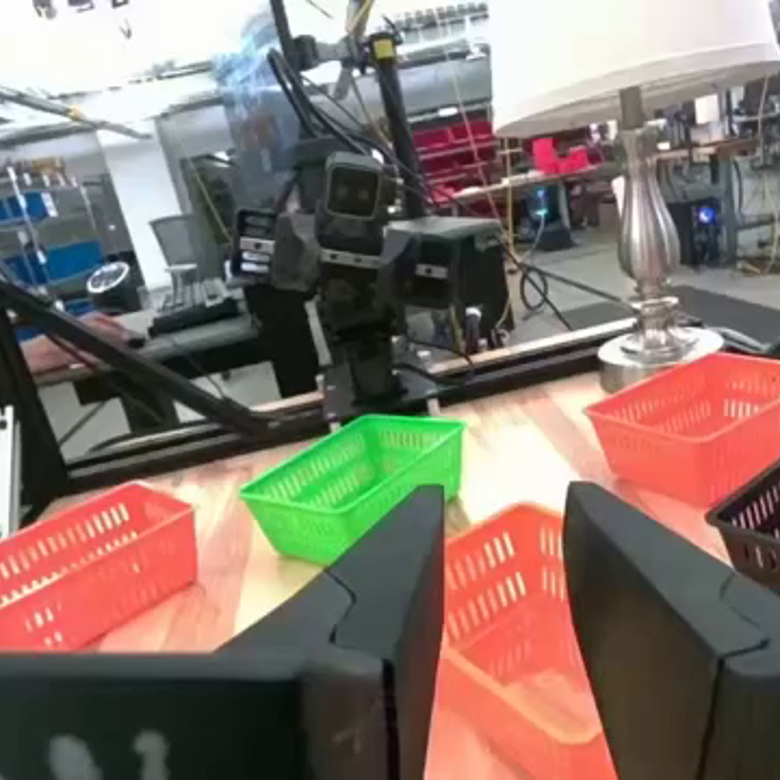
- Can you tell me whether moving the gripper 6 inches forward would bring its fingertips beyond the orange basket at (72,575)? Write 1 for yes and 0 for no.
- 0
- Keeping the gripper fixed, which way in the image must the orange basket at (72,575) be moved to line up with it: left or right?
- right
